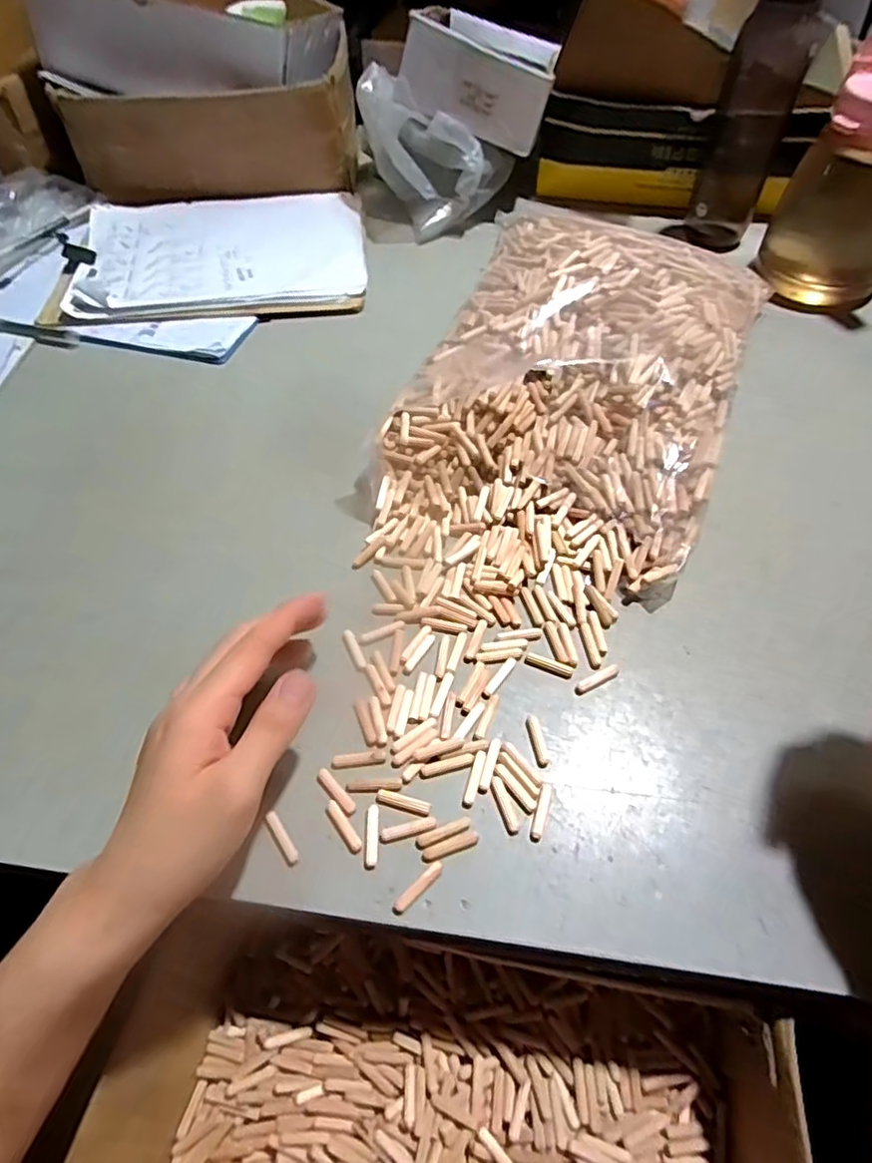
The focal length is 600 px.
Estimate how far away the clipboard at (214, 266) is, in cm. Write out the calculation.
Endpoints: (65, 291), (367, 276)
Real size ≈ 32.7 cm
Apparent size = √((367 - 65)² + (291 - 276)²) = 302 px
Depth = focal length × real size / apparent size = 600 × 32.7 / 302 = 65.0 cm
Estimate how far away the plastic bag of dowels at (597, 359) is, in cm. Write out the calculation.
Endpoints: (725, 256), (625, 594)
Real size ≈ 27.0 cm
Apparent size = √((725 - 625)² + (594 - 256)²) = 352 px
Depth = focal length × real size / apparent size = 600 × 27.0 / 352 = 46.0 cm
